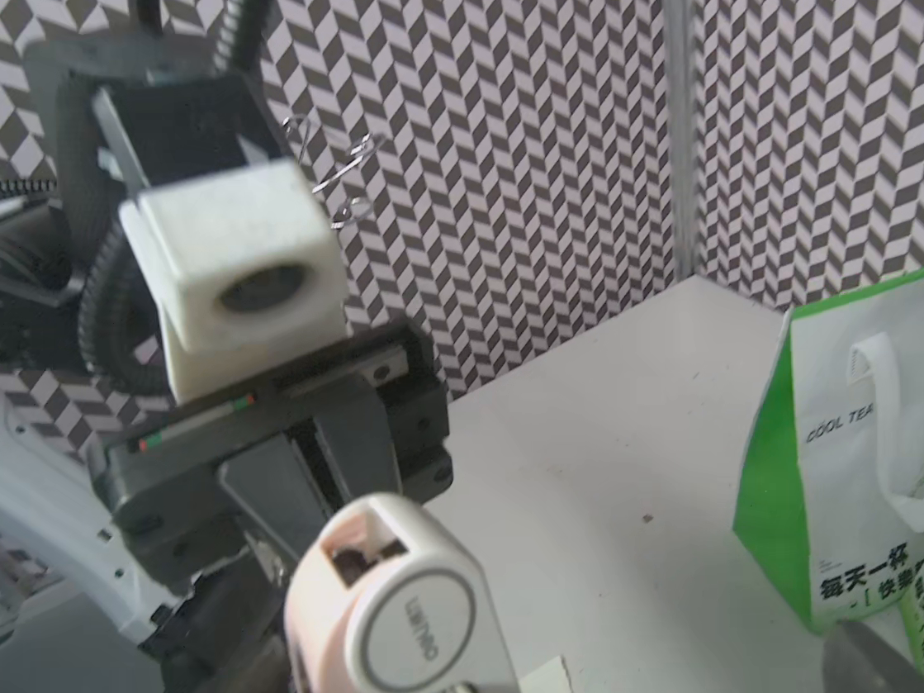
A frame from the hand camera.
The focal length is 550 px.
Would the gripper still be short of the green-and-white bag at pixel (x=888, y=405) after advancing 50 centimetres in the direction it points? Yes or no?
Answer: No.
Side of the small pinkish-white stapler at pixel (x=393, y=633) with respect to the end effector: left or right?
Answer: Left.
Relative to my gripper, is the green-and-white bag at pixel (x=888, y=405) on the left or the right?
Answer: Right.
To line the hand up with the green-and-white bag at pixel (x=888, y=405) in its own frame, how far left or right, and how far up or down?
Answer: Right by 24.8 centimetres, then down by 12.0 centimetres.
